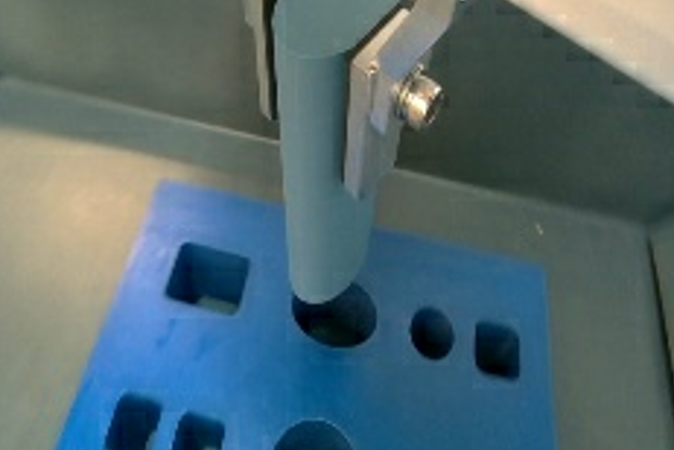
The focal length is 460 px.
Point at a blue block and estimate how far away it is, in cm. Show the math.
Location: (427, 384)
Edge pixels: (80, 391), (549, 391)
Apparent size = 549 - 80 = 469 px
True size ≈ 23.3 cm
Distance = focal length · true size / apparent size = 460 · 23.3 / 469 = 22.9 cm
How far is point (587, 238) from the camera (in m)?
0.319
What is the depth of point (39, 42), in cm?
37.2
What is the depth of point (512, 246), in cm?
31.7
